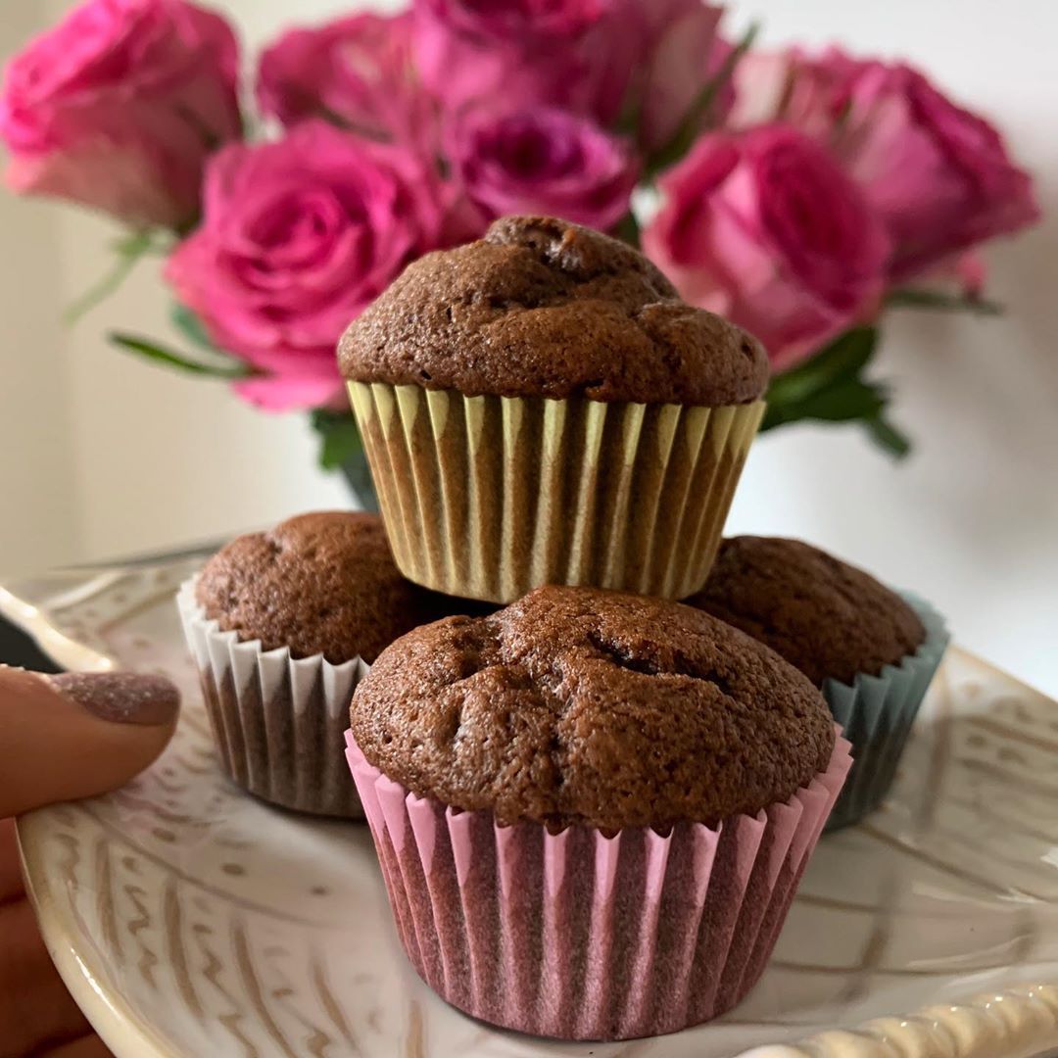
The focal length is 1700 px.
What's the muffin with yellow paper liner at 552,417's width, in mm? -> ~63 mm.
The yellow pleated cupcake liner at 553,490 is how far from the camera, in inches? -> ~10.1 in.
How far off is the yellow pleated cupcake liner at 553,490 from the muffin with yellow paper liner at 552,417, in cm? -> ~1.4 cm.
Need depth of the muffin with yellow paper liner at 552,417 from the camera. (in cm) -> ~24.7 cm.
